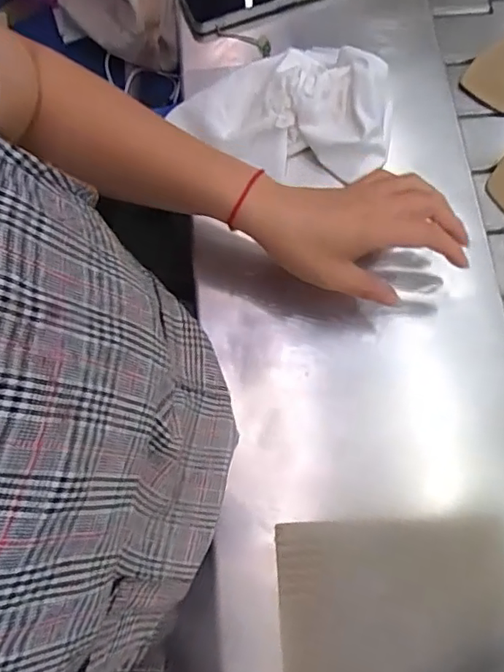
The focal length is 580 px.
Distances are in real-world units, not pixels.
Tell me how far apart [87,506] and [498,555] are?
274mm

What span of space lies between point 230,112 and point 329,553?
0.36m

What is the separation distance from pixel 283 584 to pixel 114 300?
0.24m

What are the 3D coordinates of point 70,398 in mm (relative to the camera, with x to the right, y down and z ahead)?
(-75, 26, 240)

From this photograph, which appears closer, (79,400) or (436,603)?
(79,400)

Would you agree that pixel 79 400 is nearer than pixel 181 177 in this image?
Yes

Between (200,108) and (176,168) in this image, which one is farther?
(200,108)

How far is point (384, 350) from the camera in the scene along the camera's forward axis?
459mm

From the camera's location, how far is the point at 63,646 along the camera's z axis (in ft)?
0.87

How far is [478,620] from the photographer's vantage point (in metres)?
0.38

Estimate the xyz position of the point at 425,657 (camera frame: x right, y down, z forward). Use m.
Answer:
(0.112, 0.206, 0.380)

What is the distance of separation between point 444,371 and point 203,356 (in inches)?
7.45

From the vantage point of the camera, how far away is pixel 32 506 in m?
0.23

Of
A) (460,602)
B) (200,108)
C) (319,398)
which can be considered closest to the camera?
(460,602)

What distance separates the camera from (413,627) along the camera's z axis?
38.4 centimetres

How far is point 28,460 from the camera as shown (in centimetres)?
22.5

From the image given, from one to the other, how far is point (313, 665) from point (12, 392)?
0.29 meters

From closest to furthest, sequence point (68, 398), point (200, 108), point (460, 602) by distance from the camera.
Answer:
1. point (68, 398)
2. point (460, 602)
3. point (200, 108)

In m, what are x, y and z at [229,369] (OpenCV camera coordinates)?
(-0.018, 0.026, 0.456)

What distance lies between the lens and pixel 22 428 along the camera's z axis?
0.729ft

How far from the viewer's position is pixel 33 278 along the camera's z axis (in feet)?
0.78

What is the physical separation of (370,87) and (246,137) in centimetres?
11.1

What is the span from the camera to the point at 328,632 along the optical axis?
391mm
